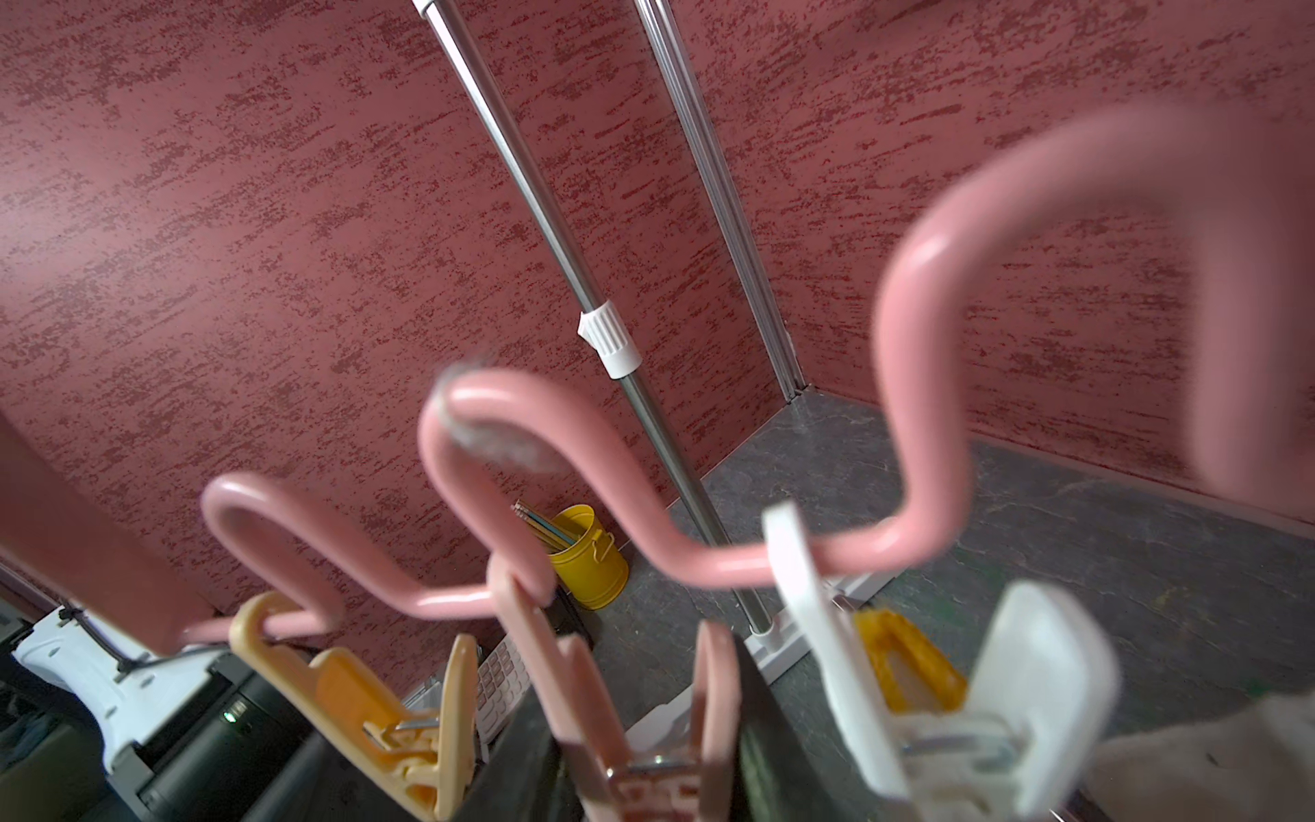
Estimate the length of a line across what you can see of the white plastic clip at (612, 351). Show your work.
Real size ≈ 4.9 cm
Opposite edges: (592, 311), (625, 375)
Size in pixels = √((625 − 592)² + (375 − 311)²) = 72 px
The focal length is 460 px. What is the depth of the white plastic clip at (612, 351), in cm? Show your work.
Depth = focal length × real size ÷ size in pixels = 460 × 4.9 ÷ 72 = 31.3 cm
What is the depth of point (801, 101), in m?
0.57
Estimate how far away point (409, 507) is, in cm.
68.3
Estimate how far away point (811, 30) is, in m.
0.51
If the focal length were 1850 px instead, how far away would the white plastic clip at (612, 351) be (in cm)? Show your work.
Depth = focal length × real size ÷ size in pixels = 1850 × 4.9 ÷ 72 = 125.9 cm
